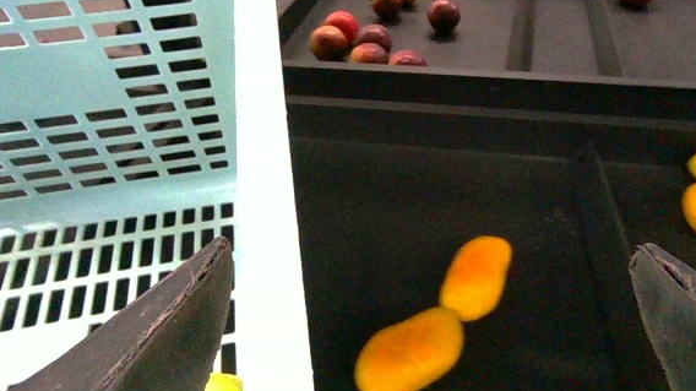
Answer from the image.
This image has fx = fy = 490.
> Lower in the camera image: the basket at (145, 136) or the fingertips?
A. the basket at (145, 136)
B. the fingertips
B.
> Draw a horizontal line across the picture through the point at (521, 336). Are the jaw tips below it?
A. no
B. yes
A.
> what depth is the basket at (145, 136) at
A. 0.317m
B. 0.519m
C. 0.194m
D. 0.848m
A.
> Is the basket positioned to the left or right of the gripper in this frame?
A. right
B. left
B.
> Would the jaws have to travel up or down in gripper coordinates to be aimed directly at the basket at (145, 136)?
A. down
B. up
A.
